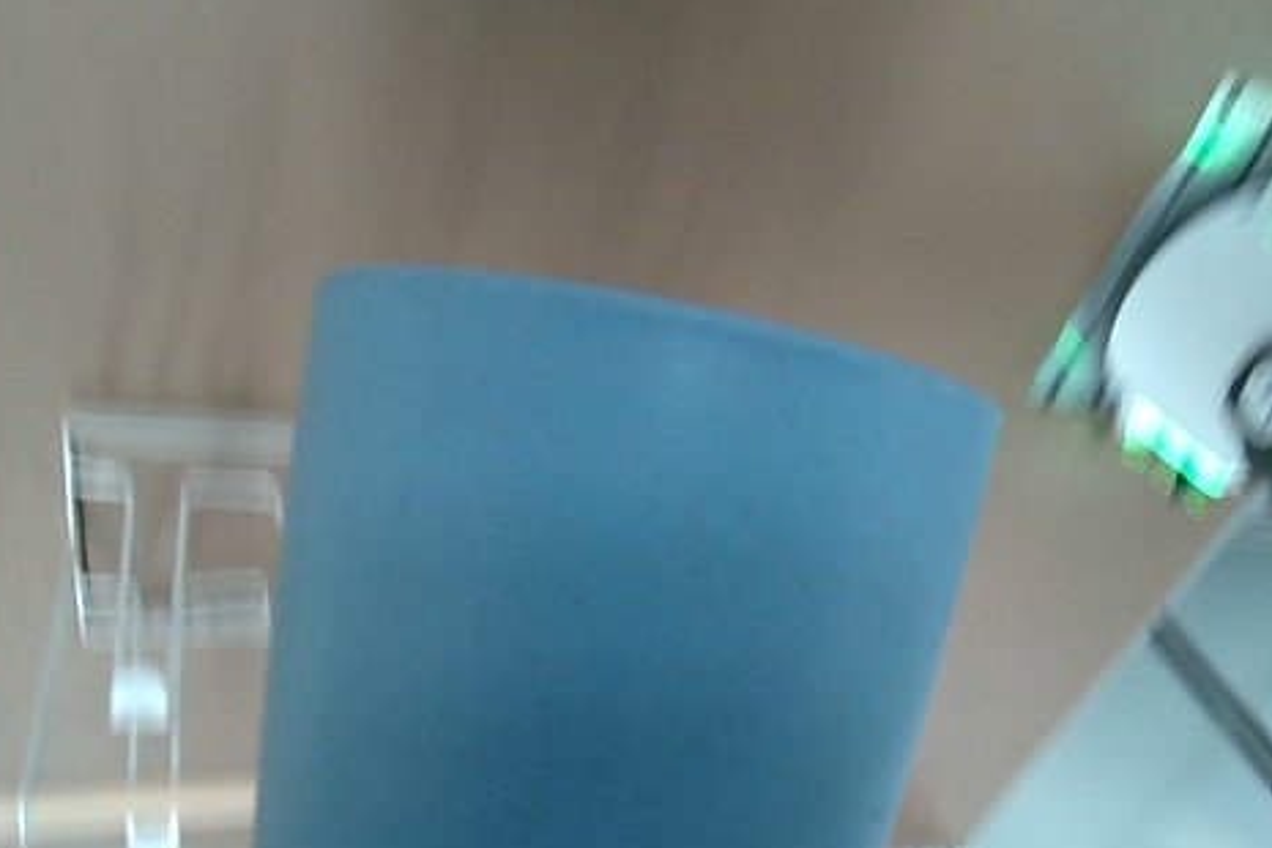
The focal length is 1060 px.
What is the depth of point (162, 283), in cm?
45.5
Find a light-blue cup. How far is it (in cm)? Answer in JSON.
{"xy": [627, 551], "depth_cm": 7.9}
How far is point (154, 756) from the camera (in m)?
0.65
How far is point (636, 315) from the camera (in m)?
0.08
